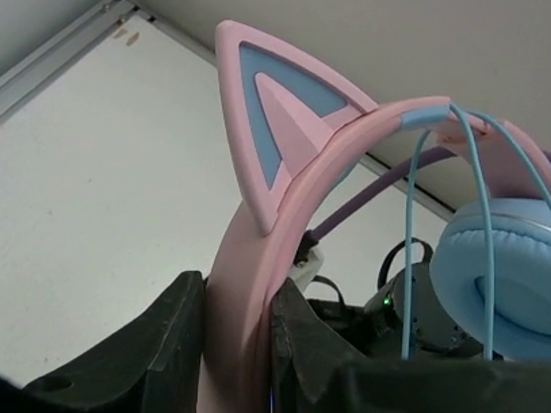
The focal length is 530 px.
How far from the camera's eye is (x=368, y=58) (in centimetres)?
74.8

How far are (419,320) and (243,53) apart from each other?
222 millimetres

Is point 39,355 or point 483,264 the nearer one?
point 483,264

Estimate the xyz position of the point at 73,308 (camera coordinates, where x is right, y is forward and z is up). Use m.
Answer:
(-0.209, 0.534, -0.104)

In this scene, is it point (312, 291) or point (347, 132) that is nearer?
point (347, 132)

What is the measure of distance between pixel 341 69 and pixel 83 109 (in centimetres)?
36.6

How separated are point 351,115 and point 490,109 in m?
0.645

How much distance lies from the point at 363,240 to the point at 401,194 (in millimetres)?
112

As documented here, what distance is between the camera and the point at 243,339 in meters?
0.123

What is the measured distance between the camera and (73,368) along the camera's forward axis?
0.080 m

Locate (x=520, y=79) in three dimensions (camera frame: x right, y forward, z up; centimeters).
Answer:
(30.8, 67.8, 16.1)

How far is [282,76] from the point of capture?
136 mm

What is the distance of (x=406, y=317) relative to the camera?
298 mm

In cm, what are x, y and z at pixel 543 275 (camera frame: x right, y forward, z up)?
(10.1, 20.2, -2.6)

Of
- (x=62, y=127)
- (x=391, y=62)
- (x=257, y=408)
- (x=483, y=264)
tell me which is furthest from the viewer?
(x=391, y=62)

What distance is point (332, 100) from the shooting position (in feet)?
0.472

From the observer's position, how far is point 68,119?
64.3 centimetres

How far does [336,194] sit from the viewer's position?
732 millimetres

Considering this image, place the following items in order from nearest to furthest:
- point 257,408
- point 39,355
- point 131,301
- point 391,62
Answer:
point 257,408
point 39,355
point 131,301
point 391,62

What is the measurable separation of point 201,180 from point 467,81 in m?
0.374

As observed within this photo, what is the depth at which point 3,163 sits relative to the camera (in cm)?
58.4

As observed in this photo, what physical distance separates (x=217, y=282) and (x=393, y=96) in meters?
0.691

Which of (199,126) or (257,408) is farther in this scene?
(199,126)
